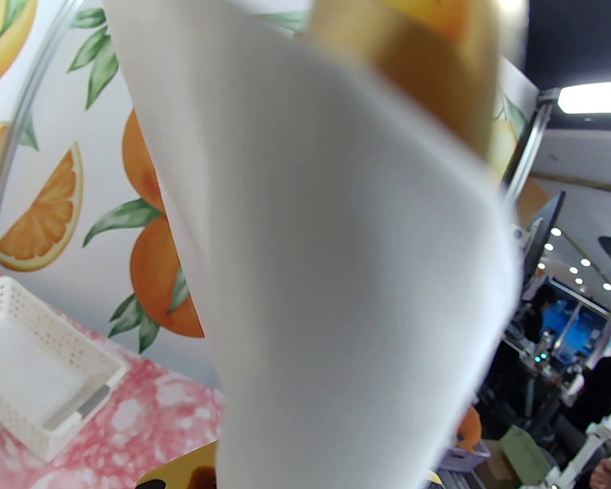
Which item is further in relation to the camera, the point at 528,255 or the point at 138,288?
the point at 138,288

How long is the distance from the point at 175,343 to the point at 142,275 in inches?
6.35

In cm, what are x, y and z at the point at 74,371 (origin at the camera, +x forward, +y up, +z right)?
(49.0, -20.9, -38.2)

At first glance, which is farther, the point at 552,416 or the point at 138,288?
the point at 552,416

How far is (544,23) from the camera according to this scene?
6.567 ft

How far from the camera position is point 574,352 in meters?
2.852

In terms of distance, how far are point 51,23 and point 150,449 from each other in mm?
823

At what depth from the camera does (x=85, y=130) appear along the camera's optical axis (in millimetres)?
600

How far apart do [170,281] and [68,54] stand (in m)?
0.535

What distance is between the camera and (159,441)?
1.578ft

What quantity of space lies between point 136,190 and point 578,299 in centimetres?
431.5

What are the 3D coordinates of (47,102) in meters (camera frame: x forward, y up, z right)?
(0.569, 0.303, -0.529)

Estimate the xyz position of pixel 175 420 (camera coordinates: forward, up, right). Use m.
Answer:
(0.548, -0.299, -0.221)

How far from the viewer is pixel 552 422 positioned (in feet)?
8.087

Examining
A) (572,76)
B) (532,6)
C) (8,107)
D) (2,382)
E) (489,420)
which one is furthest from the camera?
(489,420)

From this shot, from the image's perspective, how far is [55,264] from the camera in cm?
65.3

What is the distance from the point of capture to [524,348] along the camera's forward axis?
0.614 meters

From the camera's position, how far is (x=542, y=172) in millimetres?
3473

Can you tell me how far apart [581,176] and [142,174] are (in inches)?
153.30

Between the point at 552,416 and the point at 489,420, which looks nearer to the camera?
the point at 552,416

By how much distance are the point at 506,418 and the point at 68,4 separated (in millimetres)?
3947

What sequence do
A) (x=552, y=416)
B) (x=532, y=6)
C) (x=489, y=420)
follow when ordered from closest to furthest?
(x=532, y=6) → (x=552, y=416) → (x=489, y=420)

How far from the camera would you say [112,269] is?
67.1 centimetres
